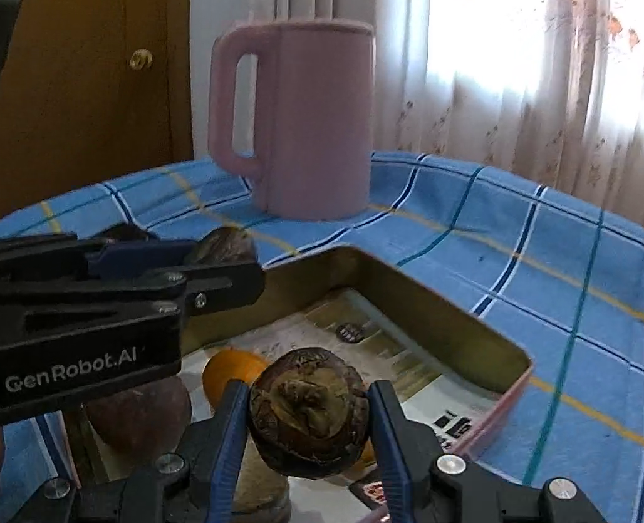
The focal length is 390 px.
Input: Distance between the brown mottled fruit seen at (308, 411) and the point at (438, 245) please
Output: Roughly 0.298 metres.
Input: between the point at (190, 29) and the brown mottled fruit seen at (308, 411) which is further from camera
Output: Farther: the point at (190, 29)
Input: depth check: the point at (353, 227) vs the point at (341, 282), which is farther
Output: That's the point at (353, 227).
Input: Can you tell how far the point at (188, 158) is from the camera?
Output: I'd estimate 1.027 metres.
